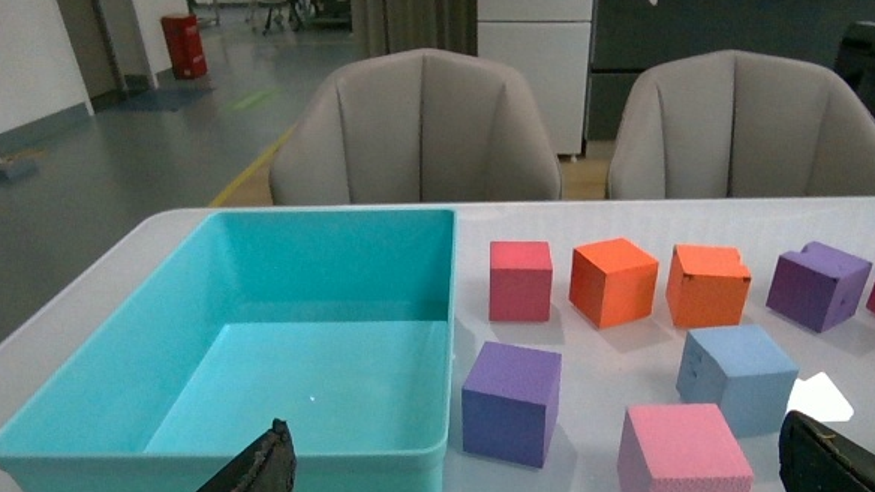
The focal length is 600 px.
the purple cube seen at x=511, y=389 z distance from camera	40.2 centimetres
